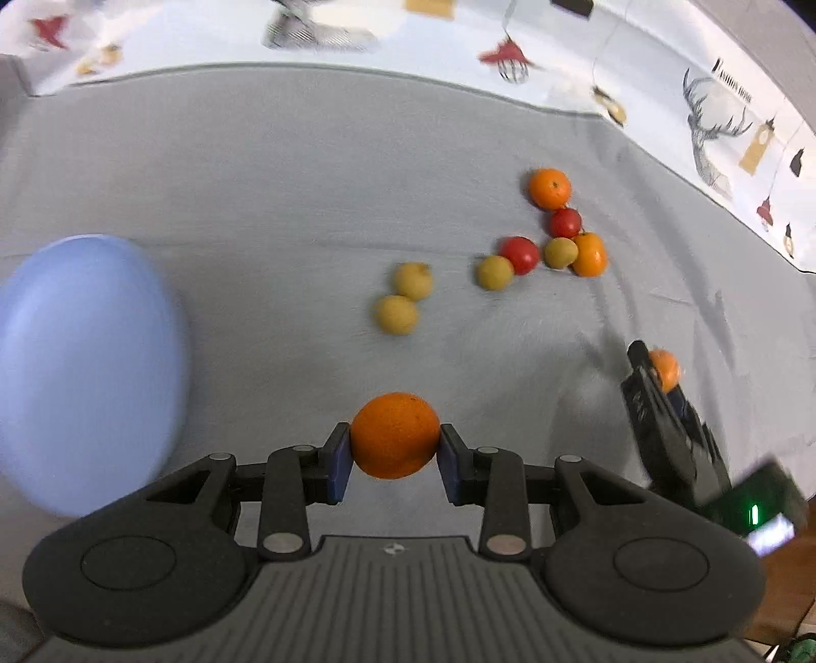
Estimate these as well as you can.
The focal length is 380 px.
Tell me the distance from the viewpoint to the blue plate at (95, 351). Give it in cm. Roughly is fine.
20
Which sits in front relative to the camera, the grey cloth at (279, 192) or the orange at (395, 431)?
orange
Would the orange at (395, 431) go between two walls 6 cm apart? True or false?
True
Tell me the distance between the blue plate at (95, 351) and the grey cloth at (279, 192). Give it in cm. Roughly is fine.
18
